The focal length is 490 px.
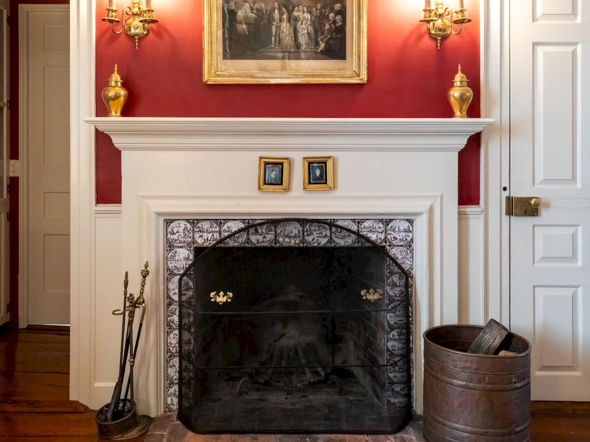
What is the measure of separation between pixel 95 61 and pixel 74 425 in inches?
64.0

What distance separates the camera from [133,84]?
2229 millimetres

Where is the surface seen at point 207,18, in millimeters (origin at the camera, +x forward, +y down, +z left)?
(2193, -910, 395)

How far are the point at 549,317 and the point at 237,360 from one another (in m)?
1.49

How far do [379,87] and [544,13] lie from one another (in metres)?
0.84

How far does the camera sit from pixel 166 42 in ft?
7.29

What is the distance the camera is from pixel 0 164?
134 inches

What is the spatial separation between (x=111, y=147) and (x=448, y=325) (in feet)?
5.66

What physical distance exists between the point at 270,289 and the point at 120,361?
74 centimetres

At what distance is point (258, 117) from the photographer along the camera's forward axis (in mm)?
2213

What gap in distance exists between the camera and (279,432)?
206 centimetres

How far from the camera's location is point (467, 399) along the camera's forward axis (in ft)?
6.04

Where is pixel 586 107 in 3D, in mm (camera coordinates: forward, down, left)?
(2264, -526, -1352)

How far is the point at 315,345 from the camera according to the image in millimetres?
2256

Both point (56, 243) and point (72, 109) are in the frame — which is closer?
point (72, 109)

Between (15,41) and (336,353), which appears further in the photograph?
(15,41)

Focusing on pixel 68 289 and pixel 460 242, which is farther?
pixel 68 289

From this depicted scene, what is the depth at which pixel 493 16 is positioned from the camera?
2238 millimetres

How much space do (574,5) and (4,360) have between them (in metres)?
3.60

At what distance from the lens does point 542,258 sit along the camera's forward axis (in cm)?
230

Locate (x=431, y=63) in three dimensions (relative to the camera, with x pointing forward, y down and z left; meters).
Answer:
(2.25, -0.73, -0.63)
